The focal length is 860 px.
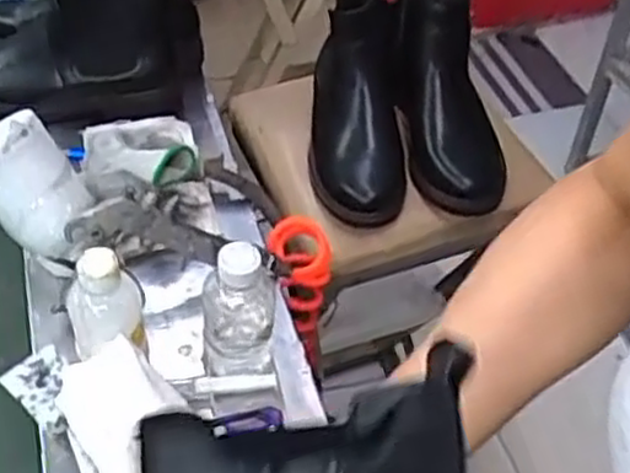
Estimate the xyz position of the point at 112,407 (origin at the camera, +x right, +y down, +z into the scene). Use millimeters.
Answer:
(-154, 130, 640)

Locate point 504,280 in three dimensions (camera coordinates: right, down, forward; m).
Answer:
(0.091, 0.022, 0.446)

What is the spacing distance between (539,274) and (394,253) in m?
0.491

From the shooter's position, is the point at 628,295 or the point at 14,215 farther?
the point at 14,215

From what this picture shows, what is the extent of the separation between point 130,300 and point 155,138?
0.282 metres

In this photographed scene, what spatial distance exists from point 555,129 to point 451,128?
4.633ft

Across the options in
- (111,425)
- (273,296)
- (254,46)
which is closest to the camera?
(111,425)

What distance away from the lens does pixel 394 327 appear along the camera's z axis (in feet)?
4.429

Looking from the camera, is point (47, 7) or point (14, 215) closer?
point (14, 215)

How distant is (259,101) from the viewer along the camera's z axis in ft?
3.388

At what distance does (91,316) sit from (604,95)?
4.586ft

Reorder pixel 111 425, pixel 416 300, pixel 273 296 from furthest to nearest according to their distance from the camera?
pixel 416 300, pixel 273 296, pixel 111 425

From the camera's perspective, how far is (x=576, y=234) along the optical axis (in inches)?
17.58

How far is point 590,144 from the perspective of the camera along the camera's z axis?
6.122ft

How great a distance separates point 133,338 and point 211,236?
152 millimetres

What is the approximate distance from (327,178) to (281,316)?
0.785ft

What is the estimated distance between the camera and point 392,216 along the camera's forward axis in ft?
2.956

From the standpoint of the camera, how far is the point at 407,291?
132.4cm

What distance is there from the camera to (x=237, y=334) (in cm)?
73.0

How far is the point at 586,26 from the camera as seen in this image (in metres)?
2.499

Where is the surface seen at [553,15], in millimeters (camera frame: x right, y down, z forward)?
(635, -603, 2457)

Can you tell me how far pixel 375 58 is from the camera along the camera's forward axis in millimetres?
922

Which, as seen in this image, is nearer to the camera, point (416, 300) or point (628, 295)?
point (628, 295)
